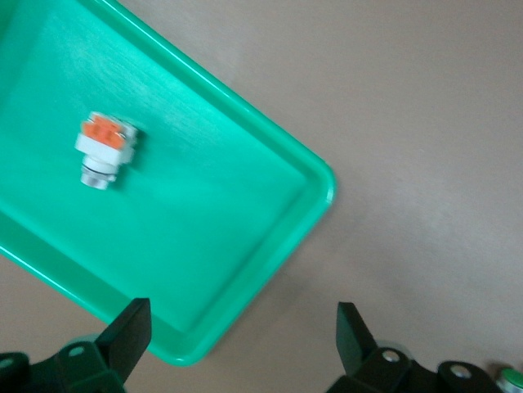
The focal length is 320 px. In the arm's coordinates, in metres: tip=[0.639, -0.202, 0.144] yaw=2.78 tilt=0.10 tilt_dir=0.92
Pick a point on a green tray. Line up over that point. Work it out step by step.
Green tray: at (221, 221)
Going straight down, the gripper lands at: (257, 236)
Offset right in the picture ≈ -0.035 m
Offset up in the picture ≈ 0.016 m
Picture right, in the arm's axes = (cos(yaw), sin(yaw)) = (cos(2.78), sin(2.78)) = (-0.935, 0.354)
Picture up, in the arm's axes = (-sin(yaw), cos(yaw)) = (-0.354, -0.935)
Move = offset right × picture right + offset up × picture up = -0.035 × (-0.935, 0.354) + 0.016 × (-0.354, -0.935) = (0.027, -0.027) m
Goal = tip + move = (0.639, -0.202) + (0.027, -0.027) = (0.666, -0.229) m
Length of the move = √(0.027² + (-0.027)²) = 0.038 m
Lined up before the move (within 0.02 m)? 0.038 ≥ 0.02, so no
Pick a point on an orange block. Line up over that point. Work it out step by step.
Orange block: at (105, 150)
Going straight down, the gripper lands at: (257, 236)
Offset right in the picture ≈ -0.126 m
Offset up in the picture ≈ 0.086 m
Picture right, in the arm's axes = (cos(yaw), sin(yaw)) = (cos(2.78), sin(2.78)) = (-0.935, 0.354)
Picture up, in the arm's axes = (-sin(yaw), cos(yaw)) = (-0.354, -0.935)
Move = offset right × picture right + offset up × picture up = -0.126 × (-0.935, 0.354) + 0.086 × (-0.354, -0.935) = (0.087, -0.125) m
Goal = tip + move = (0.639, -0.202) + (0.087, -0.125) = (0.726, -0.327) m
Length of the move = √(0.087² + (-0.125)²) = 0.152 m
Lined up before the move (within 0.02 m)? 0.152 ≥ 0.02, so no
